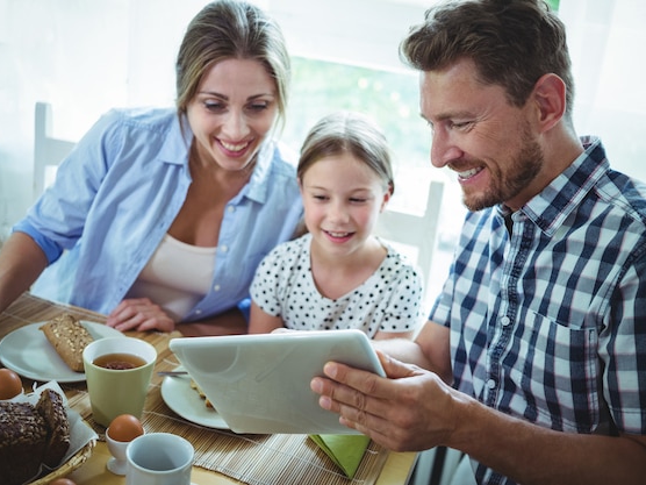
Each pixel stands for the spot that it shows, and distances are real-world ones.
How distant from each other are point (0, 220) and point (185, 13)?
3.52 ft

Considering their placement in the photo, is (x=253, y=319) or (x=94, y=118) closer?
(x=253, y=319)

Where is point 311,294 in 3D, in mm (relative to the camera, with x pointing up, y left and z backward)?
(-131, 28, -1722)

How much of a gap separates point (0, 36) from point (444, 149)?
185 centimetres

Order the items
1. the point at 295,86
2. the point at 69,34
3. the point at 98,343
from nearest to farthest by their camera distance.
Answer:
1. the point at 98,343
2. the point at 69,34
3. the point at 295,86

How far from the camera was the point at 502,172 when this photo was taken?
1.28m

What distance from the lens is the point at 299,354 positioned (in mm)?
948

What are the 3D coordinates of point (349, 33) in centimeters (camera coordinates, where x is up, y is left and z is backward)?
(66, -8, -218)

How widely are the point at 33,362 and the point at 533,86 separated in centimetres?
104

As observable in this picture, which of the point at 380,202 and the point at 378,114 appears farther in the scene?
the point at 378,114

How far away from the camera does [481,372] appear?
54.3 inches

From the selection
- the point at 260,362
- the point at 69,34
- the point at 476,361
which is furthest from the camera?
the point at 69,34

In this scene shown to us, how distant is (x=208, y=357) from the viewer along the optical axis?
0.95 m

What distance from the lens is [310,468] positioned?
1.08 m

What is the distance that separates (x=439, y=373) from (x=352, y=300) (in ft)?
0.99

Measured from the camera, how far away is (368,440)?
1142 millimetres

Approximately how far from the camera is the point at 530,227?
1.28 m

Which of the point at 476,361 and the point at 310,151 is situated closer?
the point at 476,361

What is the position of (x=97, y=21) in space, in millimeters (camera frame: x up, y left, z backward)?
(757, 775, -2371)

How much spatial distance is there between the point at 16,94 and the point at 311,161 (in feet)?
4.55

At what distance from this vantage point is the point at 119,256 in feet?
5.97

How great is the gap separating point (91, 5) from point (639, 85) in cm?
176

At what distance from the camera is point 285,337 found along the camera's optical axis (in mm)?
916
